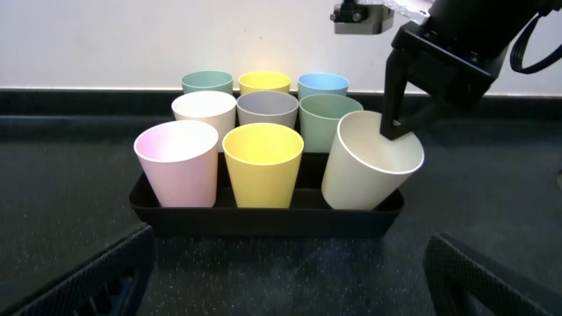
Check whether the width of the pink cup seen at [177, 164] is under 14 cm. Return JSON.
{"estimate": true}
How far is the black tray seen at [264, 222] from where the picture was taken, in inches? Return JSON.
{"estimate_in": 10.6}
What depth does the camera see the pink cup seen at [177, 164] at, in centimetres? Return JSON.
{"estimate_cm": 24.0}
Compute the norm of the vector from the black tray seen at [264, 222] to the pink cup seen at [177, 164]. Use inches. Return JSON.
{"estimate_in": 3.8}
